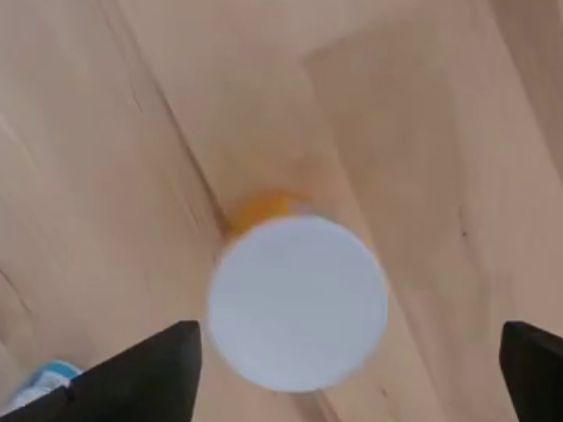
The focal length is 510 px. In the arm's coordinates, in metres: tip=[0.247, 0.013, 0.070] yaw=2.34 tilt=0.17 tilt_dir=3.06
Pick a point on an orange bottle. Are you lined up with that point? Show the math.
Orange bottle: pixel (299, 300)
Where the gripper would land: (340, 306)
Gap right in the picture ≈ -0.010 m
Gap up in the picture ≈ 0.003 m
Picture right, in the arm's axes = (cos(yaw), sin(yaw)) = (cos(2.34), sin(2.34)) = (-0.696, 0.718)
Picture up, in the arm's axes = (-sin(yaw), cos(yaw)) = (-0.718, -0.696)
Move = gap right × picture right + gap up × picture up = -0.010 × (-0.696, 0.718) + 0.003 × (-0.718, -0.696) = (0.005, -0.009) m
Target = tip + move = (0.247, 0.013) + (0.005, -0.009) = (0.252, 0.004) m
Length of the move = √(0.005² + (-0.009)²) = 0.010 m
Lined up (within 0.02 m)? 0.010 < 0.02, so yes
